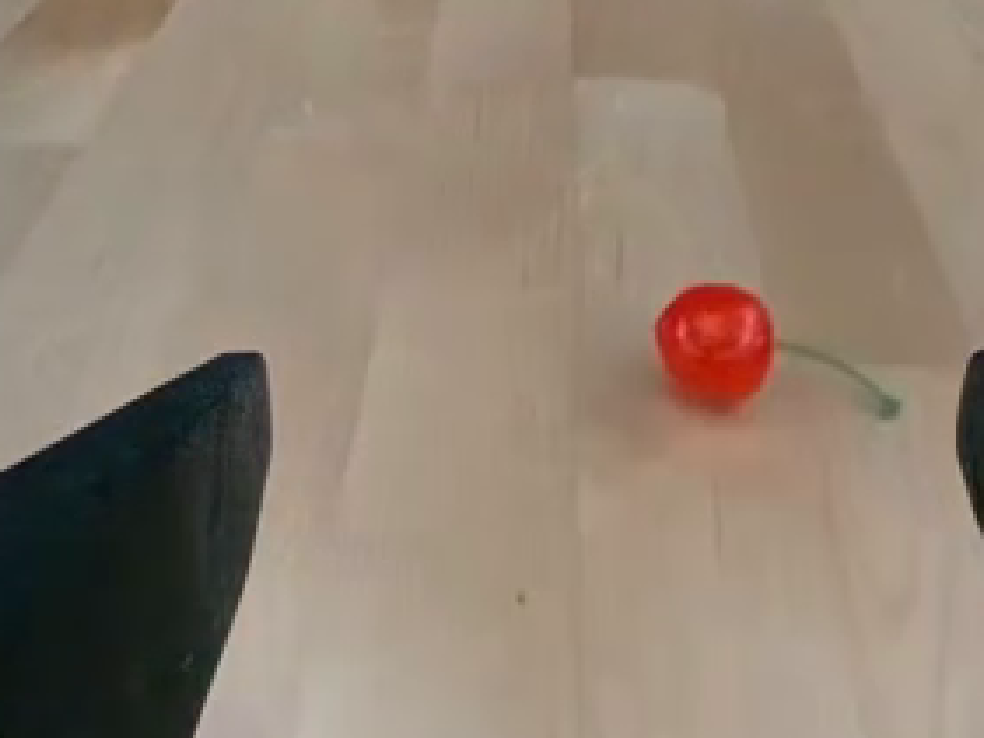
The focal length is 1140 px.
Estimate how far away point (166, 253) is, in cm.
28.5
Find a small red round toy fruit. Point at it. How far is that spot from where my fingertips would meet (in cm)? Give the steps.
Where the fingertips would meet: pixel (595, 419), depth ~ 11.0 cm
Small red round toy fruit: pixel (716, 330), depth ~ 23.8 cm
Forward = object depth - fingertip depth = 23.8 - 11.0 = 12.8 cm
Right of the fingertips ~ 3.7 cm
Down from the fingertips ~ 0.4 cm
Distance = sqrt(forward**2 + right**2 + down**2) = sqrt(12.8**2 + 3.7**2 + 0.4**2) = 13.3 cm
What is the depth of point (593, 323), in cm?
26.8
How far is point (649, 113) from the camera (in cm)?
34.9
